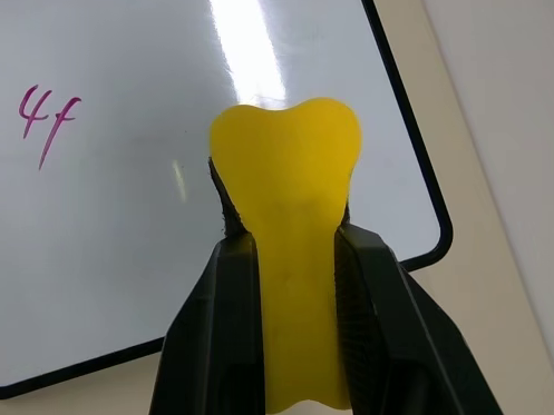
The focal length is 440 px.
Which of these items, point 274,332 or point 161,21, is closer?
point 274,332

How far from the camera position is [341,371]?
0.288 feet

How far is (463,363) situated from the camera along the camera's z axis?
0.209ft

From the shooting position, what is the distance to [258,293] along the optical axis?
0.071 m

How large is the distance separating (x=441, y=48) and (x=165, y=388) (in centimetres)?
25.1

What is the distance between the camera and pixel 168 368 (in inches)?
2.42

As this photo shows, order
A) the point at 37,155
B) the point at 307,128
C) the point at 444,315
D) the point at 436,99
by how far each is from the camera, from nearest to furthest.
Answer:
the point at 444,315 → the point at 307,128 → the point at 37,155 → the point at 436,99

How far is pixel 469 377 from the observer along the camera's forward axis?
6.2 cm

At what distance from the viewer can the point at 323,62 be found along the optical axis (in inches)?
7.74

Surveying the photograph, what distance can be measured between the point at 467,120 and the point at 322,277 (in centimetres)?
20.6

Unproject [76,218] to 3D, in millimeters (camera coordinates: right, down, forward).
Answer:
(-81, 5, 173)

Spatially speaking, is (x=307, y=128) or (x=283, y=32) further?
(x=283, y=32)

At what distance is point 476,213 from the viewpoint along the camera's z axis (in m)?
0.259

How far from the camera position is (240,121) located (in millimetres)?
102

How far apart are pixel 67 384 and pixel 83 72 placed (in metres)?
0.130

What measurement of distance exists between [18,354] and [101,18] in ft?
0.464

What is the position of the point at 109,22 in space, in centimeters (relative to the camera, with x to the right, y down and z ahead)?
(-6.9, -7.7, 17.7)
